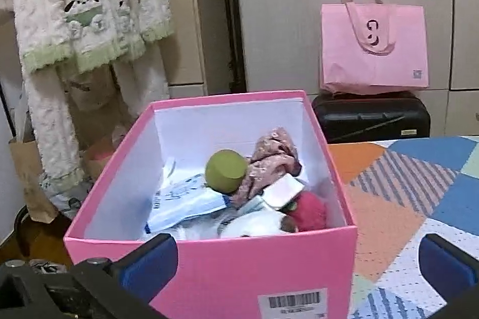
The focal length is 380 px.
In standard image pixel coordinates, would the check x(the magenta plush) > x(the green ball) pass?
yes
Poking the magenta plush so it drifts toward the green ball: right or left side, as the camera sees it?
right
